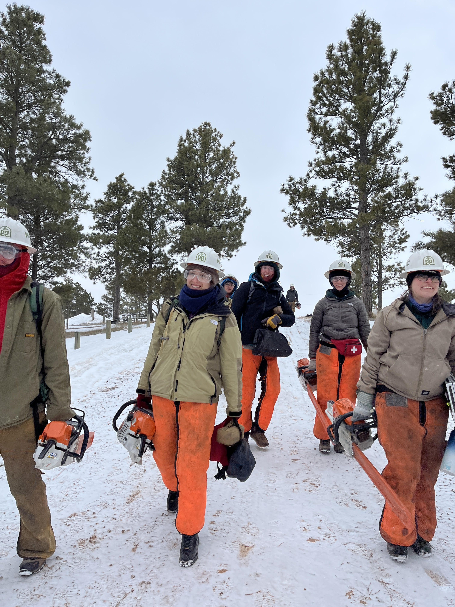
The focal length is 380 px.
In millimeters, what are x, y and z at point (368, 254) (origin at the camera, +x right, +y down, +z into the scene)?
(5501, -1892, 14766)

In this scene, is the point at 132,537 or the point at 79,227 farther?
the point at 79,227

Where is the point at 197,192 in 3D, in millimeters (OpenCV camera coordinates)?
(-1833, -6850, 23469)

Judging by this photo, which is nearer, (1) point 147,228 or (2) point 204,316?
(2) point 204,316

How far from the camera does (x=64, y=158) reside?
56.1 feet

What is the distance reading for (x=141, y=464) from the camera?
313 centimetres

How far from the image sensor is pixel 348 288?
457cm

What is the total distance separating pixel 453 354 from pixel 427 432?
567mm

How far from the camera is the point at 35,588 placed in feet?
7.50

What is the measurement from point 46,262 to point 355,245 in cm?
1430

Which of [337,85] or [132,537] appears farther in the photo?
[337,85]

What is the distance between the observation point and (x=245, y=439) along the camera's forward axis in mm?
3242

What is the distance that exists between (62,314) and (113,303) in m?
35.2

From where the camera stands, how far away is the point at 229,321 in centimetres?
286

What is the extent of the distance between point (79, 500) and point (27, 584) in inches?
39.3

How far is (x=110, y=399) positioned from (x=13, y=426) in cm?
417

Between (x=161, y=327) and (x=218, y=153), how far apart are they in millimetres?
22647

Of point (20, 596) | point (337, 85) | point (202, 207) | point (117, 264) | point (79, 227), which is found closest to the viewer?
point (20, 596)

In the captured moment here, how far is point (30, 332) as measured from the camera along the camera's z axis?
94.7 inches

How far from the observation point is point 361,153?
15031 mm

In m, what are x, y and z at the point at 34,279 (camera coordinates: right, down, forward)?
(-8.60, -1.09, 16.89)

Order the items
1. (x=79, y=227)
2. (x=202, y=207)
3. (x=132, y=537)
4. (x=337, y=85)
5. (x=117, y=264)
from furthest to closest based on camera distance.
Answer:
(x=117, y=264) → (x=202, y=207) → (x=79, y=227) → (x=337, y=85) → (x=132, y=537)

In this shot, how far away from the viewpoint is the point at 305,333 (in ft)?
51.7
